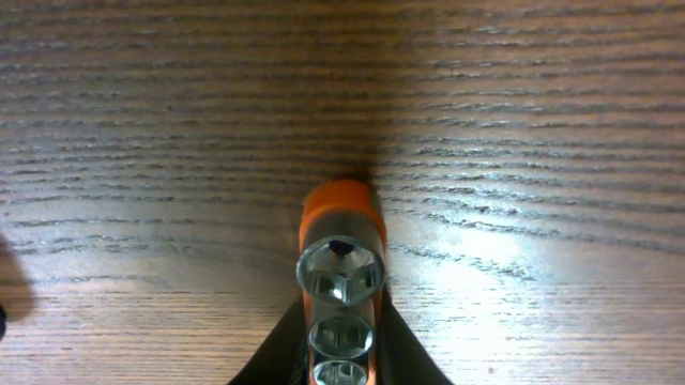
[INFO] the point at (17,227) compared to the point at (246,56), nearer: point at (246,56)
[INFO] nearer of the point at (151,117) and the point at (170,312): point at (151,117)
[INFO] d(the point at (17,227), the point at (170,312)) (millimeters): 44
